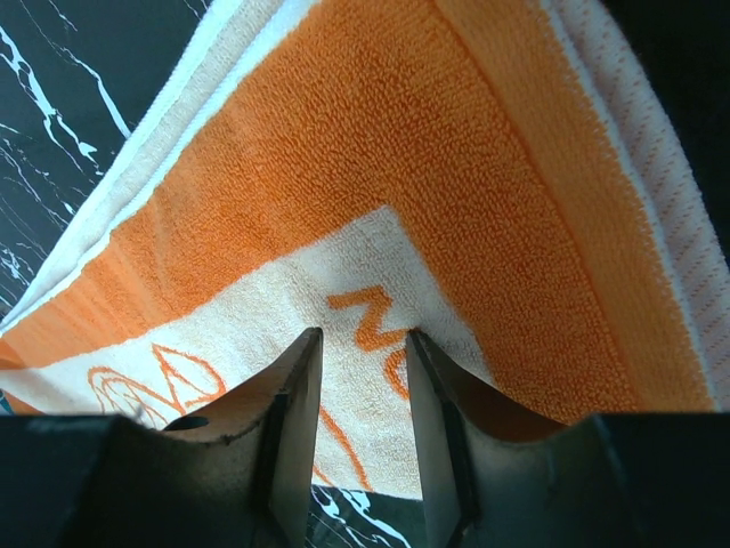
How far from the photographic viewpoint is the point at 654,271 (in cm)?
9.6

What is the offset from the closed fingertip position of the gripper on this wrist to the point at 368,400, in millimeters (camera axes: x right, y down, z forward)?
(2, 27, 24)

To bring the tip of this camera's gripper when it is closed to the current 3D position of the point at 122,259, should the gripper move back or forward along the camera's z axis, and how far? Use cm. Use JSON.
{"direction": "forward", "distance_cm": 6.2}

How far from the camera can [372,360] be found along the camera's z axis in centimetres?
15.8

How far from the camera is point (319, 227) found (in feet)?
0.439

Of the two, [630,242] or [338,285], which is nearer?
[630,242]

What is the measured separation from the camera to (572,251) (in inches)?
4.04

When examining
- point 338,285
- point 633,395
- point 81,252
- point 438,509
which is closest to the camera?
point 438,509

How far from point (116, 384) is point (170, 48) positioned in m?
0.287

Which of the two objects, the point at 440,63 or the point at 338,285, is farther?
the point at 338,285

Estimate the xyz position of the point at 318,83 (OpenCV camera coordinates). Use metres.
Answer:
(-0.012, -0.047, 0.108)

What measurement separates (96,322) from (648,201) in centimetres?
30.0

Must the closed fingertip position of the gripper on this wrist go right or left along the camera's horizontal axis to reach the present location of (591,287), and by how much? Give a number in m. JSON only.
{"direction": "right", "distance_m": 0.054}

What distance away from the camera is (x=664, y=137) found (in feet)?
0.273

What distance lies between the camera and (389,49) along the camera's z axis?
0.096 m

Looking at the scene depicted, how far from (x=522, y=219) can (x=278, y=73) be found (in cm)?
7.1

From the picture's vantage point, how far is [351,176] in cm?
11.9

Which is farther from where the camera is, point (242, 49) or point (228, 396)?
point (242, 49)

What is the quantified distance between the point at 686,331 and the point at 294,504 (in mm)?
94

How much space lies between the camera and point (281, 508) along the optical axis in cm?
7.8

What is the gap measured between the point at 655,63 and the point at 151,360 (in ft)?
0.916

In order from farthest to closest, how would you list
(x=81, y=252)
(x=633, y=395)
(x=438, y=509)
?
(x=81, y=252) → (x=633, y=395) → (x=438, y=509)

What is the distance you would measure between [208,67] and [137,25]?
31 millimetres

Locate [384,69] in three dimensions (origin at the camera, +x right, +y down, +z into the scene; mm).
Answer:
(3, -47, 99)

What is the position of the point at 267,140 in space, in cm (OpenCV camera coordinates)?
(-2.9, -3.9, 12.5)

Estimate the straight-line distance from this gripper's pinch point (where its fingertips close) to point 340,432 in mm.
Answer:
68

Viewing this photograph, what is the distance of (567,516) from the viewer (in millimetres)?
39
